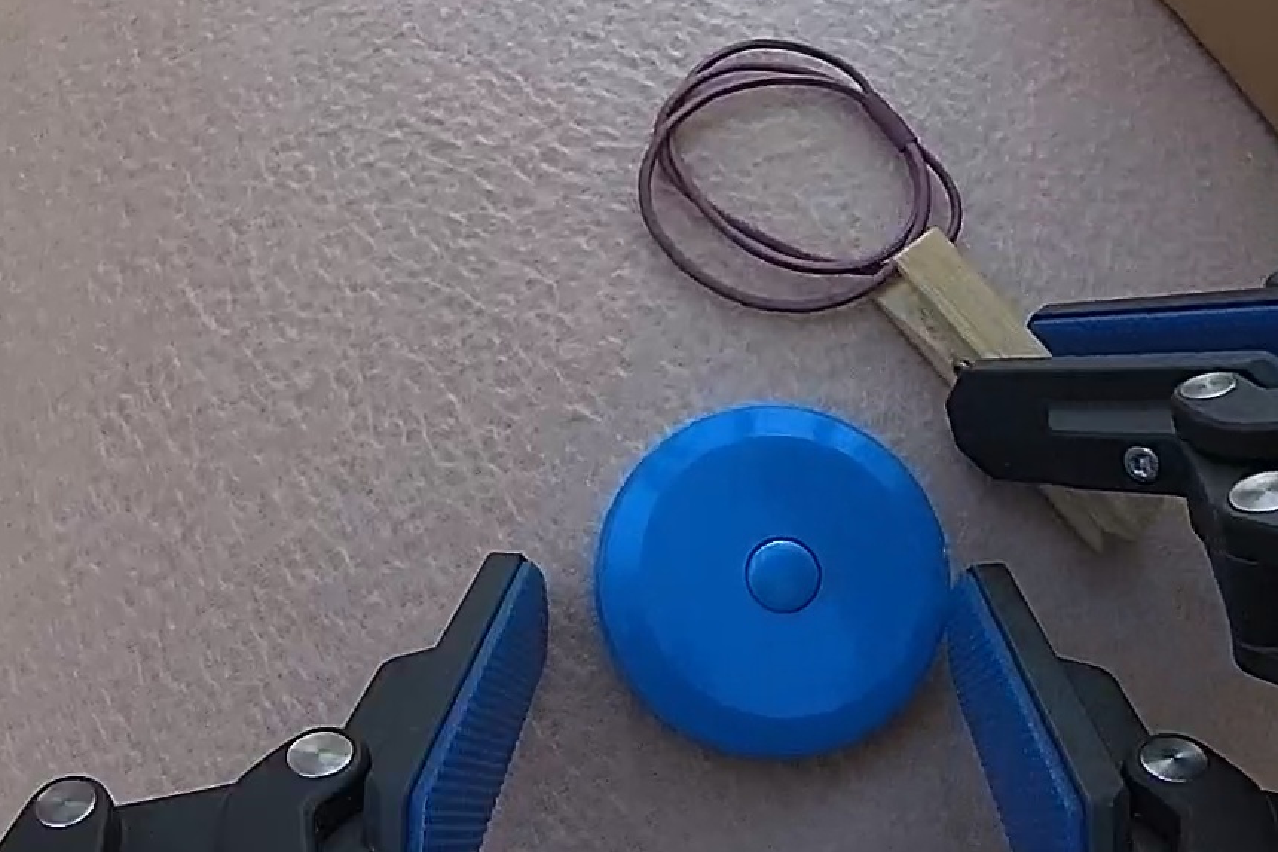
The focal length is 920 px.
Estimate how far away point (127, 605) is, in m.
0.112
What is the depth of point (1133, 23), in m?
0.195
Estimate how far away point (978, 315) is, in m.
0.149
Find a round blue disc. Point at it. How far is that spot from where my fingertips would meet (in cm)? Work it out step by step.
Where the fingertips would meet: pixel (747, 572), depth ≈ 13.1 cm
Round blue disc: pixel (772, 558), depth ≈ 11.9 cm
Forward = object depth − fingertip depth = 11.9 − 13.1 = -1.2 cm
Right of the fingertips ≈ 0.3 cm
Down from the fingertips ≈ -0.5 cm
Straight-line distance = √(forward² + right² + down²) = √((-1.2)² + 0.3² + (-0.5)²) = 1.3 cm
